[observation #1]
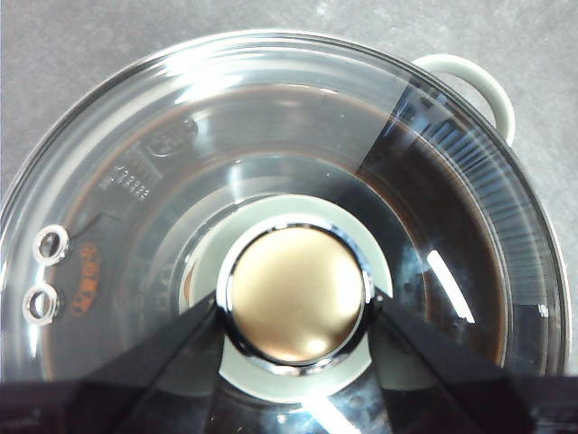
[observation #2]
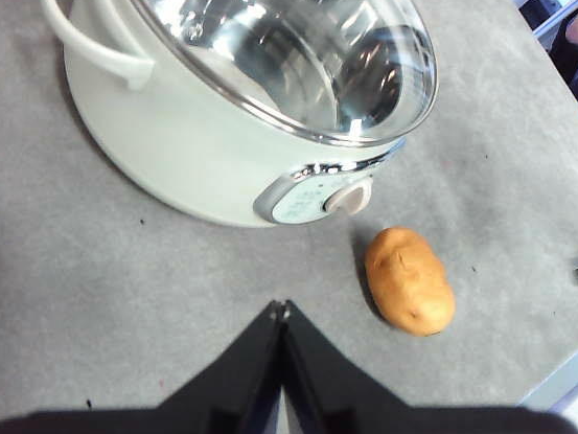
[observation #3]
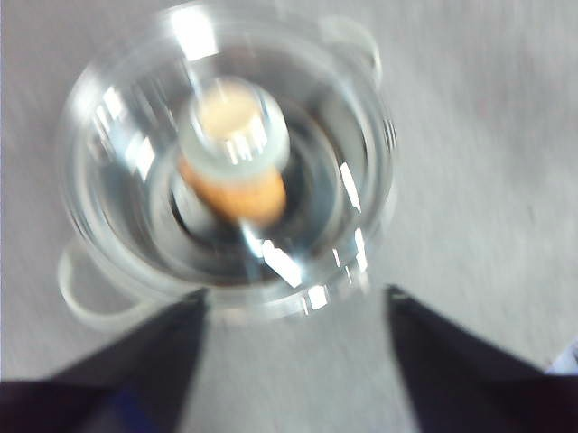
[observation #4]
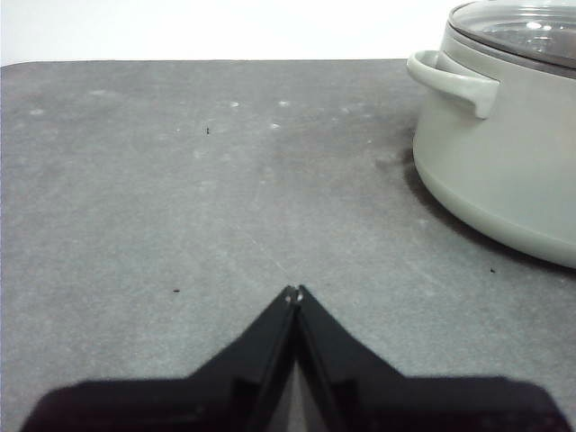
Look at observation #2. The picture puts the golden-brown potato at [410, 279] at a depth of 384 millimetres.
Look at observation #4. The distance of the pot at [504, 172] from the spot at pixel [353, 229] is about 115 millimetres.
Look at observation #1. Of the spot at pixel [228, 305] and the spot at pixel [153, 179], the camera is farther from the spot at pixel [153, 179].
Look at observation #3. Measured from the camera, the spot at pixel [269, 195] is 325 millimetres away.
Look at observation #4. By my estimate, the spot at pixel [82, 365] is 224 millimetres from the camera.
